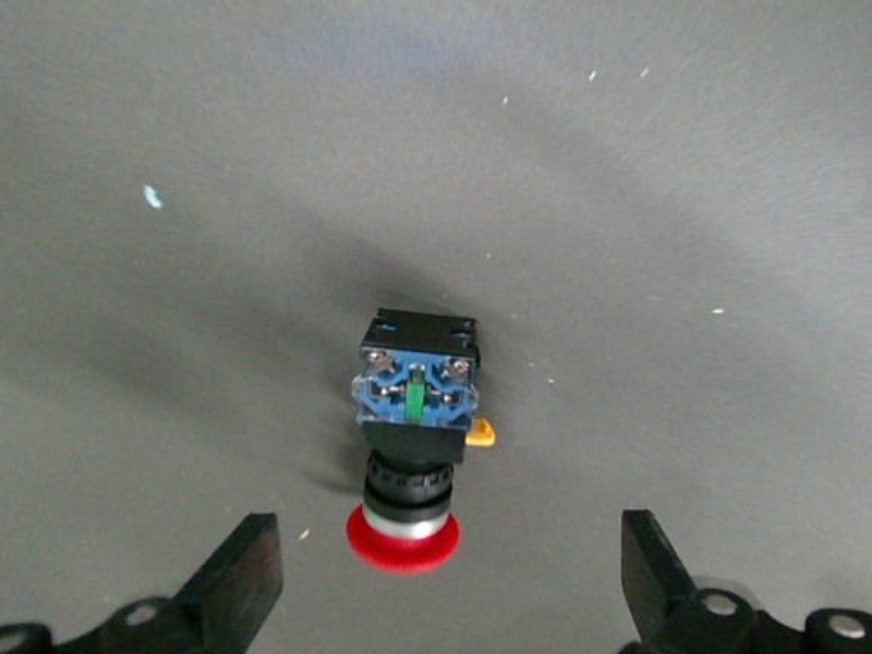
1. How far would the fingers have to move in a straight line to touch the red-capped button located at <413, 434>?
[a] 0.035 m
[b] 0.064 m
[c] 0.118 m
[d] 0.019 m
[a]
